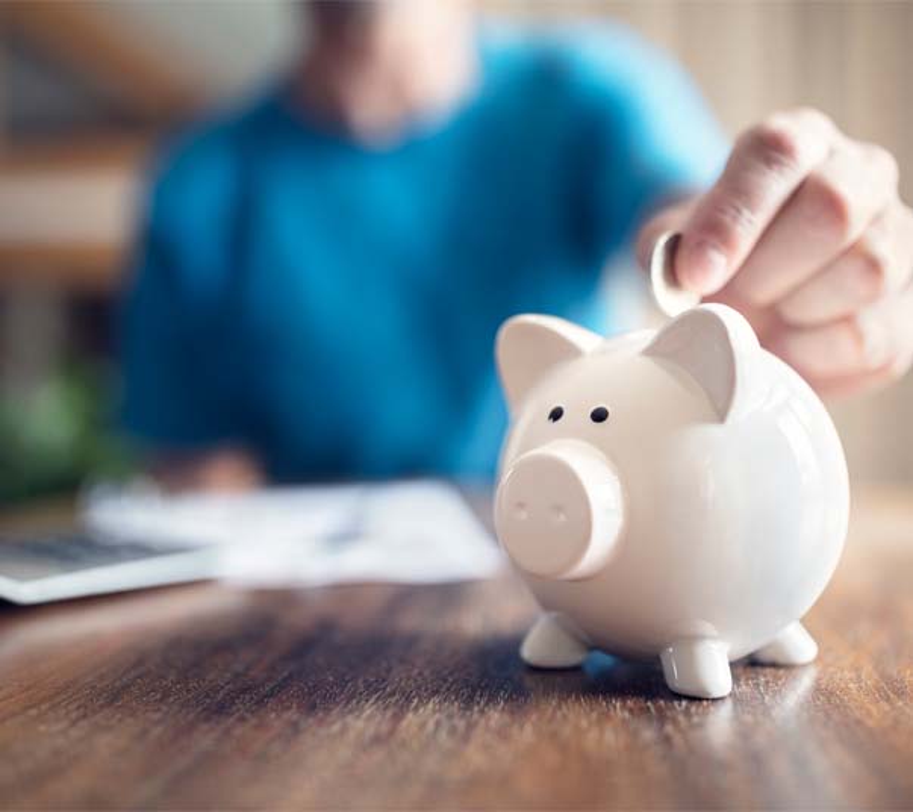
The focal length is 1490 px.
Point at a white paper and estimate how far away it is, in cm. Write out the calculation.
Pixel: (314, 532)
Edges: (84, 520), (495, 547)
Size in the image = sqrt((495 - 84)^2 + (547 - 520)^2) = 412 px
Physical size: about 21.5 cm
Distance from the camera = focal length * physical size / size in the image = 1490 * 21.5 / 412 = 77.8 cm
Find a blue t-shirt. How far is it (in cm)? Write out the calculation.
Pixel: (395, 259)
Edges: (127, 400), (695, 96)
Size in the image = sqrt((695 - 127)^2 + (400 - 96)^2) = 644 px
Physical size: about 51.4 cm
Distance from the camera = focal length * physical size / size in the image = 1490 * 51.4 / 644 = 118.9 cm
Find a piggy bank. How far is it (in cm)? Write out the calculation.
Pixel: (668, 496)
Edges: (550, 317), (768, 662)
Size in the image = sqrt((768 - 550)^2 + (662 - 317)^2) = 408 px
Physical size: about 13.2 cm
Distance from the camera = focal length * physical size / size in the image = 1490 * 13.2 / 408 = 48.2 cm
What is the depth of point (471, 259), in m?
1.175
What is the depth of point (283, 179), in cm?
119.8
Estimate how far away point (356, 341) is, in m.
1.180
